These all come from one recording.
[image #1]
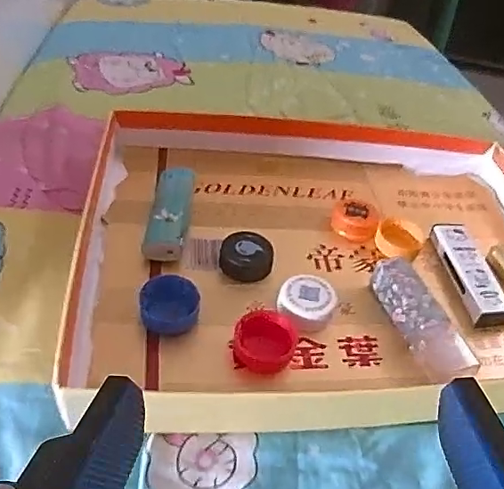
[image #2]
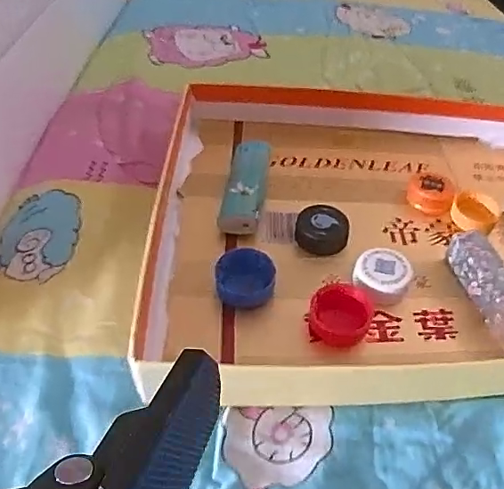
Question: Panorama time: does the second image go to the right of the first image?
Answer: no

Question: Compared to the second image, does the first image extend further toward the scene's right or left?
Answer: right

